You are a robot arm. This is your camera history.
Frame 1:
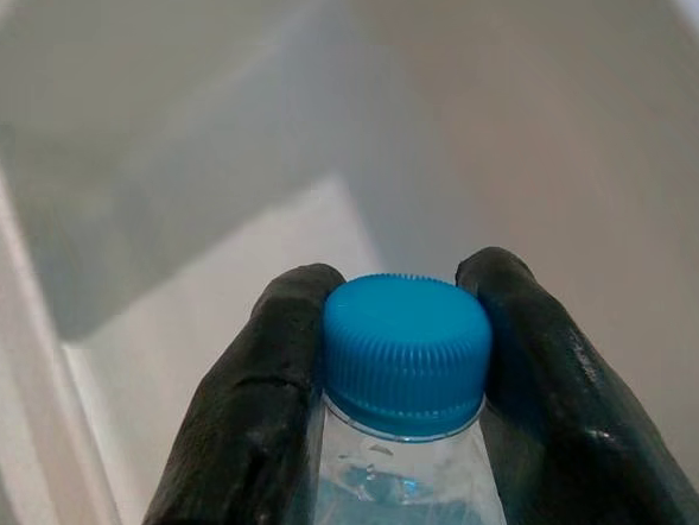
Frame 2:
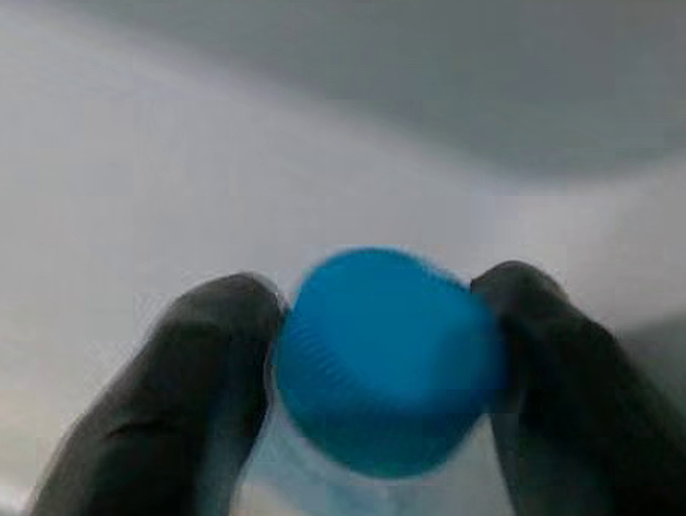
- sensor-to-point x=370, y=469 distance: 83 millimetres
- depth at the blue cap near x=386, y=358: 79 millimetres
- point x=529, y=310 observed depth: 86 millimetres
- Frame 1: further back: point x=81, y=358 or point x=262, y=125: Point x=81, y=358
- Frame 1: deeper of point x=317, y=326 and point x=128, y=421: Point x=128, y=421
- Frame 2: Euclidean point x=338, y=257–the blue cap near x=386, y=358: 18 millimetres
